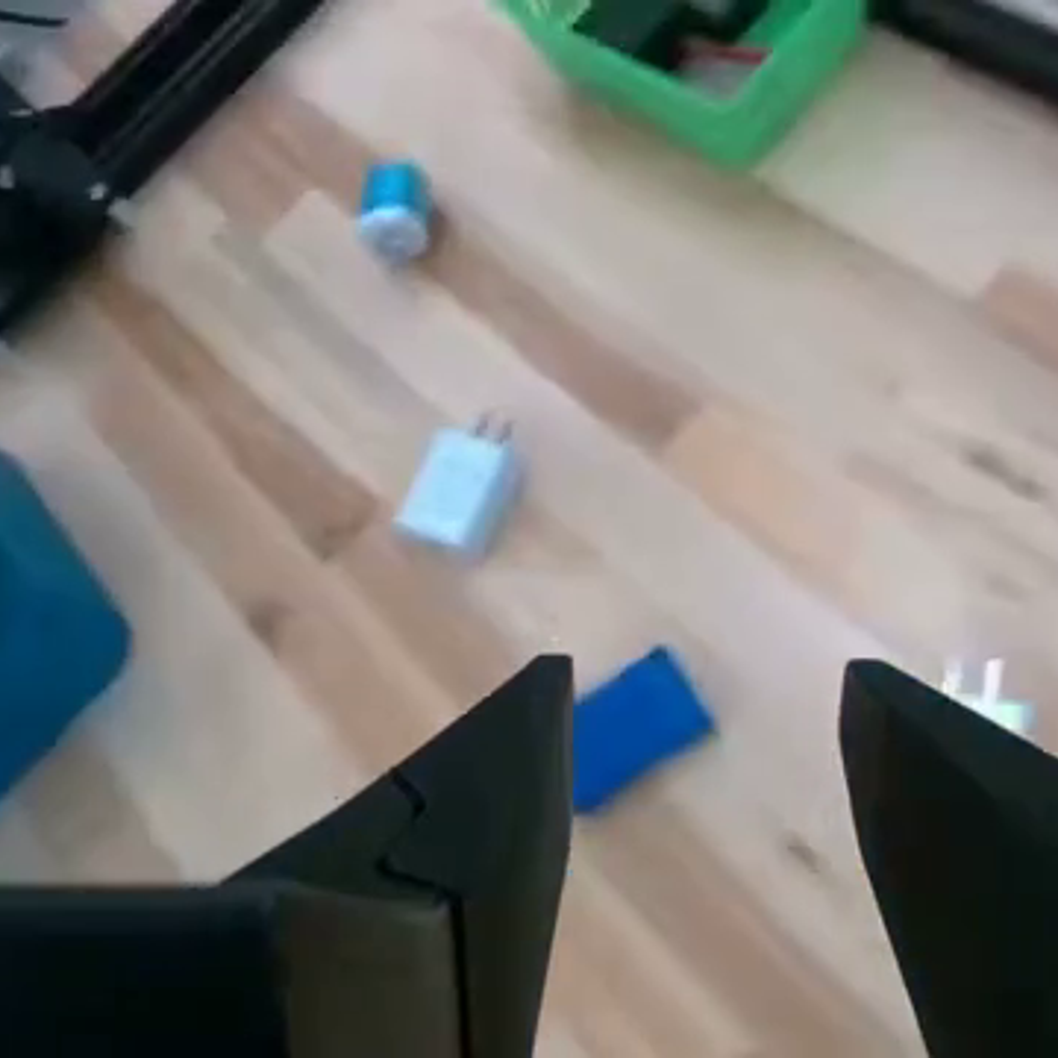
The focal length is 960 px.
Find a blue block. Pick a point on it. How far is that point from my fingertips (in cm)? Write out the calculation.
Where the fingertips would meet: at (713, 697), depth ≈ 10.9 cm
Blue block: at (642, 721), depth ≈ 34.9 cm
Forward = object depth - fingertip depth = 34.9 - 10.9 = 24.0 cm
Right of the fingertips ≈ -0.3 cm
Down from the fingertips ≈ 5.0 cm
Straight-line distance = sqrt(forward^2 + right^2 + down^2) = sqrt(24.0^2 + (-0.3)^2 + 5.0^2) = 24.5 cm
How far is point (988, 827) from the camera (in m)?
0.072
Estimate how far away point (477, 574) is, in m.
0.409
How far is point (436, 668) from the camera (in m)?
0.399
